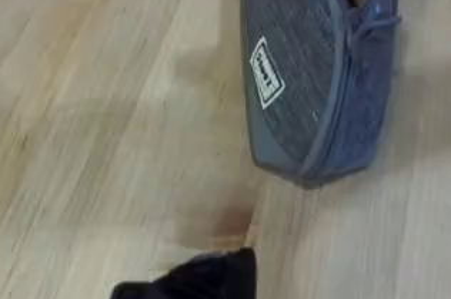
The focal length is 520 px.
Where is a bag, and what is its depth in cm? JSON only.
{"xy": [304, 83], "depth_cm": 27.4}
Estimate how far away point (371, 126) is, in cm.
30.0
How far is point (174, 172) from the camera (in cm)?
31.7
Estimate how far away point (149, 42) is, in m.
0.36
